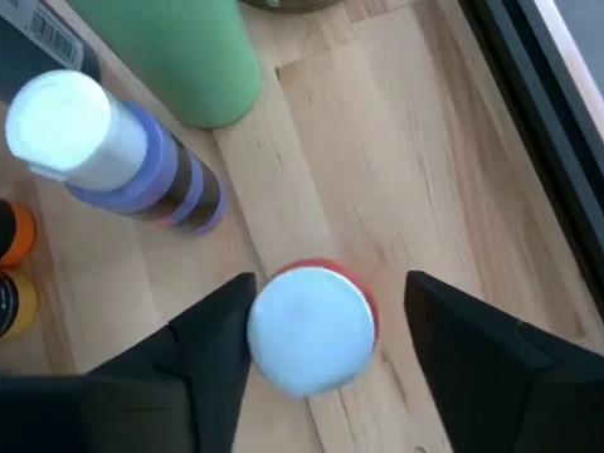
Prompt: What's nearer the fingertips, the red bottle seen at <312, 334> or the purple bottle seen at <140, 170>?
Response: red bottle

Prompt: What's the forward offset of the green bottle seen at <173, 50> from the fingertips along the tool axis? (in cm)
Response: 5.0

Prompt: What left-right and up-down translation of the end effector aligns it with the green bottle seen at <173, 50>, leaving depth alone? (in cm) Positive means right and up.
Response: [-5.3, 6.1]

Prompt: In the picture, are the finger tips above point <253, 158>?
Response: no

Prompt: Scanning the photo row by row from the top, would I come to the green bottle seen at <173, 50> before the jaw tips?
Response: yes

